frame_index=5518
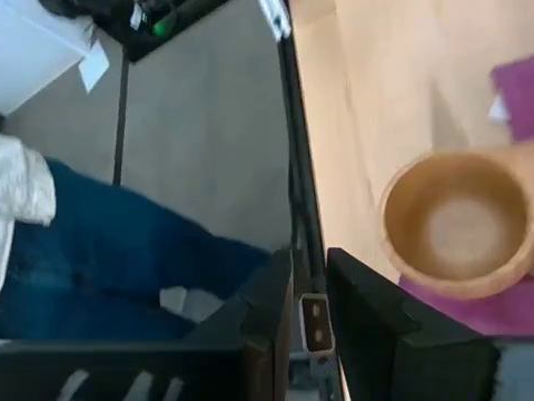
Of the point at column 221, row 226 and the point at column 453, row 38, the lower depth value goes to the point at column 453, row 38.
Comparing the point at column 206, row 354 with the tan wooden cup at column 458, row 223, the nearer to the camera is the point at column 206, row 354.
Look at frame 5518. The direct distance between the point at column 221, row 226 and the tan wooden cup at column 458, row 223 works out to 128.8 cm.
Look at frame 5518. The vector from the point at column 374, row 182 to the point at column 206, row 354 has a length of 29.4 cm.
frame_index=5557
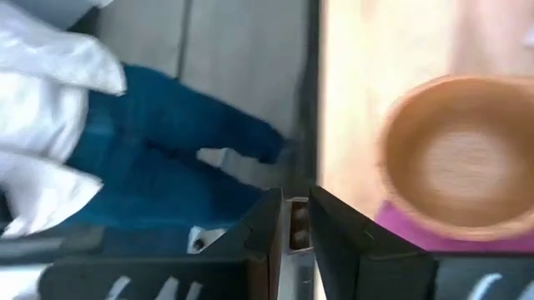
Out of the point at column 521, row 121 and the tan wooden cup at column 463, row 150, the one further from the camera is the tan wooden cup at column 463, row 150.
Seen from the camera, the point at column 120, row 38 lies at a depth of 264.1 cm.
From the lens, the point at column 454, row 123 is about 18.7 cm away.
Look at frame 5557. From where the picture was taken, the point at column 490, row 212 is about 16.9 cm away.
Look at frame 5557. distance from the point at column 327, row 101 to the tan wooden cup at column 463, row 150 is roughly 12.0 cm
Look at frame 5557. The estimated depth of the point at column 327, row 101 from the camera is 26.4 cm.
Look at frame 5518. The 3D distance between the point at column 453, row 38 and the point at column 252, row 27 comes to 158.5 cm.
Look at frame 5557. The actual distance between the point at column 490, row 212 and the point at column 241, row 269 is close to 19.8 cm.
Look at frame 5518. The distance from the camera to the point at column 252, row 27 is 171.2 cm.
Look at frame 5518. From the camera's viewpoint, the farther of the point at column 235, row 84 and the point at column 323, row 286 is the point at column 235, row 84.
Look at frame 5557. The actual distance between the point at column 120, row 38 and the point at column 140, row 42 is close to 42.2 cm.
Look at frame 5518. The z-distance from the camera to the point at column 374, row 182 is 31.0 cm.
